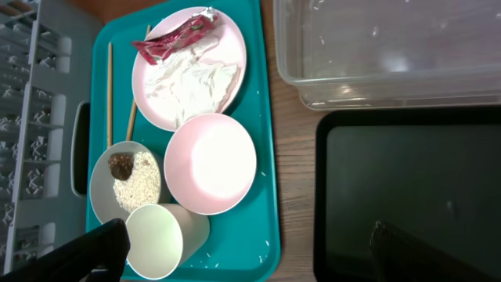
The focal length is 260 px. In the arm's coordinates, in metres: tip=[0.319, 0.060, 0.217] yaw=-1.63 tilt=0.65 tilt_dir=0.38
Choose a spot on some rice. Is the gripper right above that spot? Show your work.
Rice: at (136, 190)
Where the gripper would land: (305, 195)
Offset right in the image ~ -0.236 m
Offset up in the image ~ 0.002 m
Image right, in the arm's axes = (cos(yaw), sin(yaw)) = (cos(-1.63), sin(-1.63)) = (-0.059, -0.998)
Image up, in the arm's axes = (-sin(yaw), cos(yaw)) = (0.998, -0.059)
Move = offset right * image right + offset up * image up = -0.236 * (-0.059, -0.998) + 0.002 * (0.998, -0.059) = (0.016, 0.235) m
New position = tip + move = (0.319, 0.060) + (0.016, 0.235) = (0.335, 0.295) m
Distance to move = sqrt(0.016**2 + 0.235**2) = 0.236 m
Lined up (within 0.02 m)? 0.236 >= 0.02, so no
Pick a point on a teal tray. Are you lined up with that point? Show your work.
Teal tray: at (244, 228)
Where the gripper would land: (305, 195)
Offset right in the image ~ -0.076 m
Offset up in the image ~ -0.042 m
Image right, in the arm's axes = (cos(yaw), sin(yaw)) = (cos(-1.63), sin(-1.63)) = (-0.059, -0.998)
Image up, in the arm's axes = (-sin(yaw), cos(yaw)) = (0.998, -0.059)
Move = offset right * image right + offset up * image up = -0.076 * (-0.059, -0.998) + (-0.042) * (0.998, -0.059) = (-0.037, 0.078) m
New position = tip + move = (0.319, 0.060) + (-0.037, 0.078) = (0.282, 0.138) m
Distance to move = sqrt((-0.037)**2 + 0.078**2) = 0.086 m
Lined up (within 0.02 m)? 0.086 >= 0.02, so no
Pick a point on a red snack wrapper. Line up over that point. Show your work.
Red snack wrapper: at (155, 49)
Where the gripper would land: (305, 195)
Offset right in the image ~ -0.209 m
Offset up in the image ~ 0.207 m
Image right, in the arm's axes = (cos(yaw), sin(yaw)) = (cos(-1.63), sin(-1.63)) = (-0.059, -0.998)
Image up, in the arm's axes = (-sin(yaw), cos(yaw)) = (0.998, -0.059)
Move = offset right * image right + offset up * image up = -0.209 * (-0.059, -0.998) + 0.207 * (0.998, -0.059) = (0.219, 0.196) m
New position = tip + move = (0.319, 0.060) + (0.219, 0.196) = (0.538, 0.256) m
Distance to move = sqrt(0.219**2 + 0.196**2) = 0.294 m
Lined up already (within 0.02 m)? 0.294 >= 0.02, so no
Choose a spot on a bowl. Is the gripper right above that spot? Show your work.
Bowl: at (209, 171)
Where the gripper would land: (305, 195)
Offset right in the image ~ -0.122 m
Offset up in the image ~ 0.030 m
Image right, in the arm's axes = (cos(yaw), sin(yaw)) = (cos(-1.63), sin(-1.63)) = (-0.059, -0.998)
Image up, in the arm's axes = (-sin(yaw), cos(yaw)) = (0.998, -0.059)
Move = offset right * image right + offset up * image up = -0.122 * (-0.059, -0.998) + 0.030 * (0.998, -0.059) = (0.037, 0.120) m
New position = tip + move = (0.319, 0.060) + (0.037, 0.120) = (0.356, 0.180) m
Distance to move = sqrt(0.037**2 + 0.120**2) = 0.126 m
Lined up (within 0.02 m)? 0.126 >= 0.02, so no
